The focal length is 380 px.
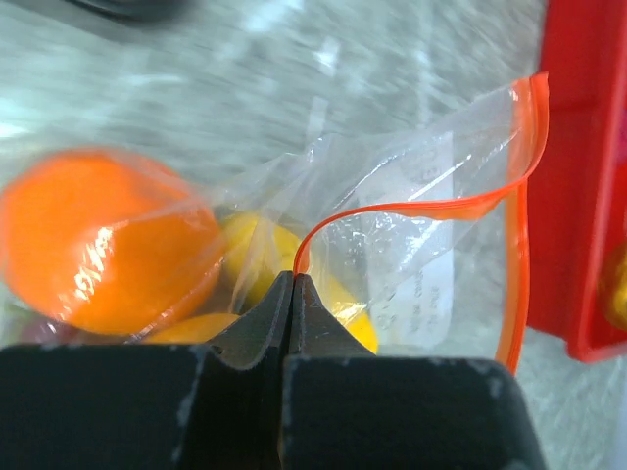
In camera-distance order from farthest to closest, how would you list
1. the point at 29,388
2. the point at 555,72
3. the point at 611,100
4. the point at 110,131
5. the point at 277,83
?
the point at 555,72
the point at 611,100
the point at 277,83
the point at 110,131
the point at 29,388

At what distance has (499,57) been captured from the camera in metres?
0.339

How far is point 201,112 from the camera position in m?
0.211

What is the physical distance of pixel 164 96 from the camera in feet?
0.658

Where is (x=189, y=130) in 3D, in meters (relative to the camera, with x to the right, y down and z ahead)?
(-0.067, -0.058, 0.209)

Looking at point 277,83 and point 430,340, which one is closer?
point 277,83

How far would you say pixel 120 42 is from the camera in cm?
18.8

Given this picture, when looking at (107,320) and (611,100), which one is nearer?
(107,320)

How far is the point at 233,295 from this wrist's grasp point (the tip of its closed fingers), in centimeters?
5.2

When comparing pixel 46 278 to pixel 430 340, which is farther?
pixel 430 340

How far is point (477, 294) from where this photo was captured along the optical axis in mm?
354

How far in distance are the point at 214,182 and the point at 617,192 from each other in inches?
20.48

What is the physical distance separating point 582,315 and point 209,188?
300mm

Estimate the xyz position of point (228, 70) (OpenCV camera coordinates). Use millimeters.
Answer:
(-47, -95, 217)

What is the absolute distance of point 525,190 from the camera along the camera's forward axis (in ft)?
1.195

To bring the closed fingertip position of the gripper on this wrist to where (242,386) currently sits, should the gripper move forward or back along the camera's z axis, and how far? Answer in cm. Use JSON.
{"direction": "back", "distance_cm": 10.5}

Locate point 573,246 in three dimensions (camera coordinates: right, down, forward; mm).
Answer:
(218, 7, 316)

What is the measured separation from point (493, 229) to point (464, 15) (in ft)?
0.612

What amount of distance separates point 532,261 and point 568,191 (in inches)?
2.73

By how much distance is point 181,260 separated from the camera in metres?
0.179

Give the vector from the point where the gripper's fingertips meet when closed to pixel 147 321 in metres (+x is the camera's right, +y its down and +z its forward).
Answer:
(-0.067, 0.019, 0.019)

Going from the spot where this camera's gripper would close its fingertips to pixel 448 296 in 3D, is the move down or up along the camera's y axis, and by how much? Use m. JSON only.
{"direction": "down", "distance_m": 0.033}

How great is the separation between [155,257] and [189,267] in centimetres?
1.7

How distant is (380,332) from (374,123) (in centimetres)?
15.4

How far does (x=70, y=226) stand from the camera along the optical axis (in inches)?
5.91

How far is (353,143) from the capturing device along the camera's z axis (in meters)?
0.265

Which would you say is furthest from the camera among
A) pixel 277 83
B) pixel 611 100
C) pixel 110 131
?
pixel 611 100
